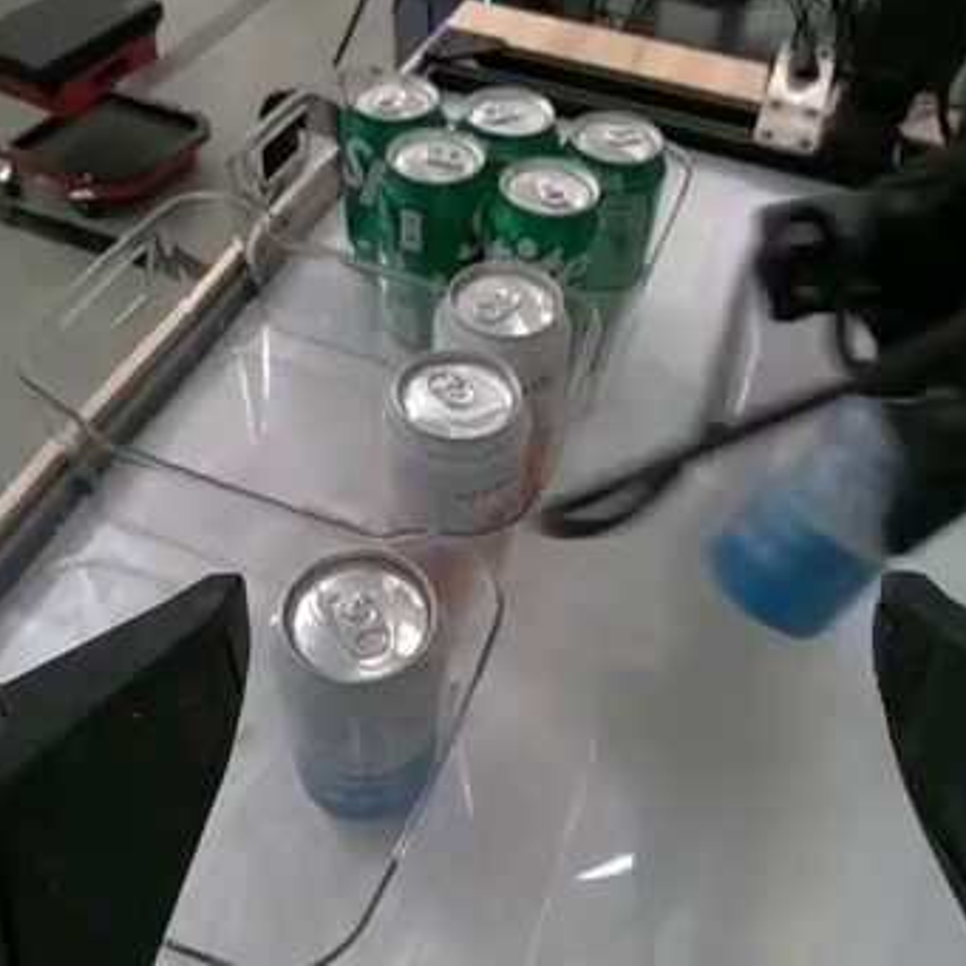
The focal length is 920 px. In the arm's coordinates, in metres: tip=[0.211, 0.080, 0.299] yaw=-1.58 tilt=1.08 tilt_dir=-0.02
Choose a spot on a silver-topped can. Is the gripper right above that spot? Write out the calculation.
Silver-topped can: at (364, 652)
Spot straight below the gripper: below the image
Gap right in the image ≈ -0.047 m
Gap up in the image ≈ 0.106 m
Image right, in the arm's axes = (cos(yaw), sin(yaw)) = (cos(-1.58), sin(-1.58)) = (-0.009, -1.000)
Image up, in the arm's axes = (-sin(yaw), cos(yaw)) = (1.000, -0.009)
Move = gap right * image right + gap up * image up = -0.047 * (-0.009, -1.000) + 0.106 * (1.000, -0.009) = (0.106, 0.046) m
New position = tip + move = (0.211, 0.080) + (0.106, 0.046) = (0.317, 0.126) m
Length of the move = sqrt(0.106^2 + 0.046^2) = 0.116 m
Lined up (within 0.02 m)? 0.116 >= 0.02, so no
